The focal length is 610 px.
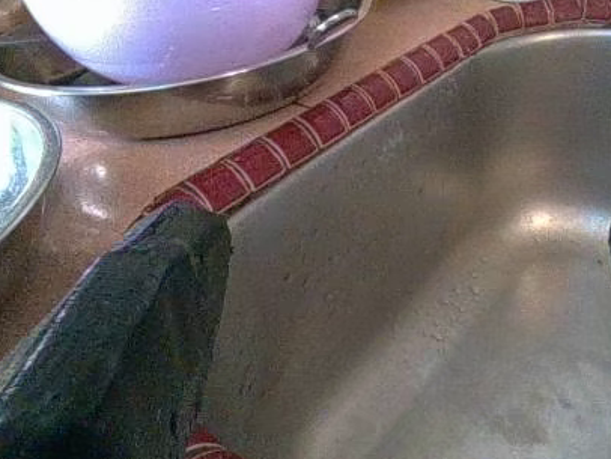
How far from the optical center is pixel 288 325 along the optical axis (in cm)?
25.1

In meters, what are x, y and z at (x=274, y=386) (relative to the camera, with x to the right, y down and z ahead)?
(-0.012, 0.064, 0.256)

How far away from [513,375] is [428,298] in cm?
5.8

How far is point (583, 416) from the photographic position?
27.8 centimetres

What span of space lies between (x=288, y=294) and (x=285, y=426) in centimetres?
6.4

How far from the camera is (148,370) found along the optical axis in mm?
69

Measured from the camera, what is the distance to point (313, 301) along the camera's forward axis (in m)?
0.26

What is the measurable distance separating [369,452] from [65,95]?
0.20m

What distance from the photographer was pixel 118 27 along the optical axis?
9.16 inches

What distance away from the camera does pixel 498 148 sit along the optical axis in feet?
1.07

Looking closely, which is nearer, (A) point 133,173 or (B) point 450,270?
(A) point 133,173

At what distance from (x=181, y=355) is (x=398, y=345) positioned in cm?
23.8

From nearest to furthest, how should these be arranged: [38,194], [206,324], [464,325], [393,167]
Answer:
[206,324] → [38,194] → [393,167] → [464,325]

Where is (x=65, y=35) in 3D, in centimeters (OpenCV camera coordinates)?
(-9.5, -7.8, 24.9)

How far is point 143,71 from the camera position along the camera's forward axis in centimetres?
24.7

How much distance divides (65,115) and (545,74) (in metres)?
0.23

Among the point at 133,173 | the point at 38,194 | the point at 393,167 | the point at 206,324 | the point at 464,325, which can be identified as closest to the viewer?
the point at 206,324

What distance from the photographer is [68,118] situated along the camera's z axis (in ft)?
0.82

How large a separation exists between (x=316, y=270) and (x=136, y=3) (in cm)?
12.4

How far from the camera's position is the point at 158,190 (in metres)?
0.22

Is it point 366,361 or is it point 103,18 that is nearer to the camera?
point 103,18

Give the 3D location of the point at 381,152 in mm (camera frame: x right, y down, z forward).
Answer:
(34, -34, 268)

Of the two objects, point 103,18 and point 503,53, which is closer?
point 103,18
